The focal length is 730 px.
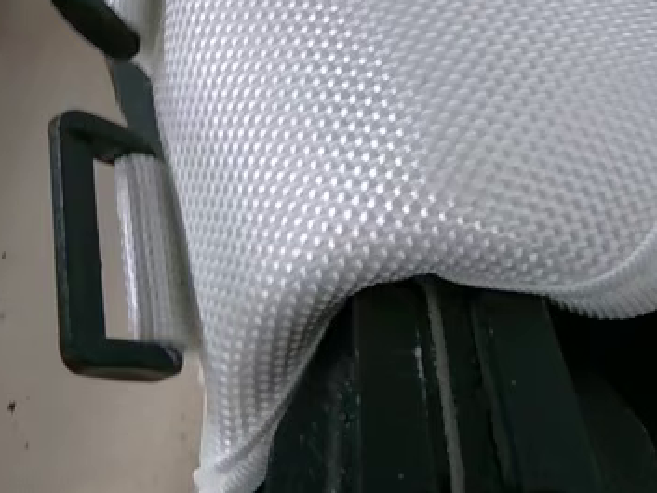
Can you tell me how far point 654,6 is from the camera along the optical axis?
3.31 inches

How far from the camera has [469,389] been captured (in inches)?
2.46

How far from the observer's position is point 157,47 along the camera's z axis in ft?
0.34

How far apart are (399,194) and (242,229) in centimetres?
1.8

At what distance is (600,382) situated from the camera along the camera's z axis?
6.7 cm

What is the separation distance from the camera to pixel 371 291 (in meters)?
0.07

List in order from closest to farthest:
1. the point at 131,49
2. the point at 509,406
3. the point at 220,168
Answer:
the point at 509,406 < the point at 220,168 < the point at 131,49

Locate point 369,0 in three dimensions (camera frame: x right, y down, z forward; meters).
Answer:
(0.005, -0.028, 0.083)

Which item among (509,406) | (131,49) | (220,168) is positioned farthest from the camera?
(131,49)

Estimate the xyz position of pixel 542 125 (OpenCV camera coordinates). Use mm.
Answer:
(21, -12, 73)

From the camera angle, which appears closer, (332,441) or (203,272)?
(332,441)

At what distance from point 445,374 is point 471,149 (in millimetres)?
22

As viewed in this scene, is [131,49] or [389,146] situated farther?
[131,49]

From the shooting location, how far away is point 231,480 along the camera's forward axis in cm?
8.8

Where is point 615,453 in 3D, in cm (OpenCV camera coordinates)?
(2.4, 1.7, 6.1)

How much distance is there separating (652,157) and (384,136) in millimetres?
28

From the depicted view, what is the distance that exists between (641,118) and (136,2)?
6.9cm

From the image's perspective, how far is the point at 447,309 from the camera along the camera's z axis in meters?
0.07

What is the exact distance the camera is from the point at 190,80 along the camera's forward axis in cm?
9.0

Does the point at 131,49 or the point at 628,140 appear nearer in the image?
the point at 628,140

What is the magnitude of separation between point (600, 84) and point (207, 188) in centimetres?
4.5

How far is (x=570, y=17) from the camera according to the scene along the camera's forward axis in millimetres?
82
